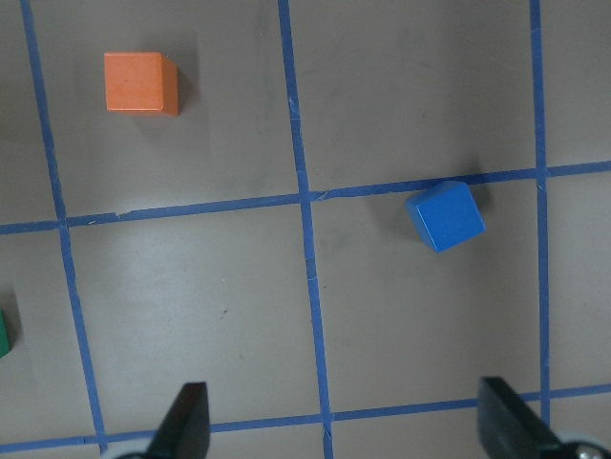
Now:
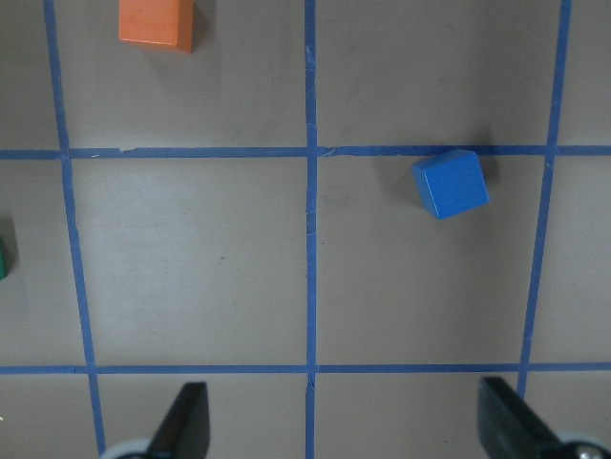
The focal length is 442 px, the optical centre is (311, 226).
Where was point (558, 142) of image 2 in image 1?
[548, 164]
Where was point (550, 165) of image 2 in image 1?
[542, 187]
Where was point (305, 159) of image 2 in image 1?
[298, 205]
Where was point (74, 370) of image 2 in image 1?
[84, 440]
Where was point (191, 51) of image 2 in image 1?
[178, 113]
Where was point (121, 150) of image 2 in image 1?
[117, 214]
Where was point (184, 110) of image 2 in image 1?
[176, 169]
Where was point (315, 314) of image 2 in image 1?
[324, 360]
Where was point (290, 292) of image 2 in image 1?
[297, 339]
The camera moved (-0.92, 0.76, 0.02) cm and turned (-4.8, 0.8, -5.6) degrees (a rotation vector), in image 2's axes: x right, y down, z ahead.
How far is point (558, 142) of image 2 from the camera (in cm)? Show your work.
In image 1: (548, 164)
Lens distortion: small
Without the rotation = (548, 164) rotated by (4.8, -0.8, 5.6) degrees = (550, 150)
Shift in x = 550 - 558 = -8 px, too small to triangulate
Estimated depth: about 43.7 cm
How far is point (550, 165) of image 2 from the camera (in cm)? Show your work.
In image 1: (542, 187)
Lens distortion: small
Without the rotation = (542, 187) rotated by (4.8, -0.8, 5.6) degrees = (541, 172)
Shift in x = 541 - 550 = -9 px, too small to triangulate
Estimated depth: about 44.2 cm
